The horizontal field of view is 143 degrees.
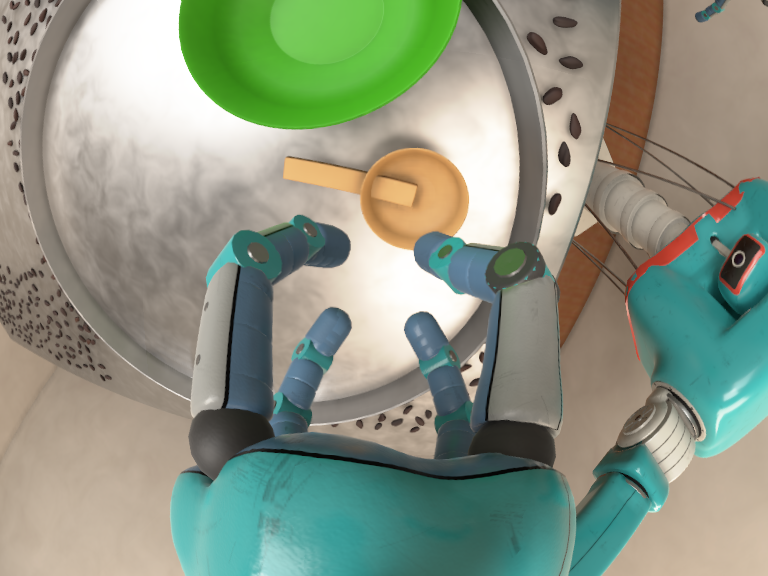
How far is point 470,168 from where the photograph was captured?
334 mm

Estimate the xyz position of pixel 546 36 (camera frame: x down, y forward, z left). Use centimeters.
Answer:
(-29.1, 23.4, -18.8)

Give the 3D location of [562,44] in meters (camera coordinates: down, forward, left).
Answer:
(-0.287, 0.236, -0.210)

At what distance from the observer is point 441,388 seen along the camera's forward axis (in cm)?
11.7

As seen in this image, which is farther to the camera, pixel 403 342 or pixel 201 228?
pixel 403 342

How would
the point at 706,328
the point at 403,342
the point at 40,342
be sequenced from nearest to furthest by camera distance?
the point at 706,328 → the point at 403,342 → the point at 40,342

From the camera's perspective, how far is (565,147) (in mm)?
306

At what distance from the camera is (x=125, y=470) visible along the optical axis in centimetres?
120.9

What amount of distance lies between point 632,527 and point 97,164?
87.2 centimetres

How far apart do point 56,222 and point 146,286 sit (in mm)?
303

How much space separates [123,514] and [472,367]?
2.13m

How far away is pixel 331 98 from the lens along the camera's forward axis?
0.27 meters

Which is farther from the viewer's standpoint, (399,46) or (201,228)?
(201,228)

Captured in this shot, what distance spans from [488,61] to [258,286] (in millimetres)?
345

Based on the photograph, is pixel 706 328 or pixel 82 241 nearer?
pixel 706 328

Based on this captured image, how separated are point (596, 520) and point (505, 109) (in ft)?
1.49

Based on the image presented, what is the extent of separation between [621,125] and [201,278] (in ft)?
5.03

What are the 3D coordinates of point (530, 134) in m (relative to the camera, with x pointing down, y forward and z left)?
(-0.168, 0.280, -0.160)

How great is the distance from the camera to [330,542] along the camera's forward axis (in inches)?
0.89

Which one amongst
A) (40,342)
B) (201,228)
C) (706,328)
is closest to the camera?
(706,328)

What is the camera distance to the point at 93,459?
1.17 metres

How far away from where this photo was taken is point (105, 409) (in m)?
1.50

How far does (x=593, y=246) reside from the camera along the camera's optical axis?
123.8cm
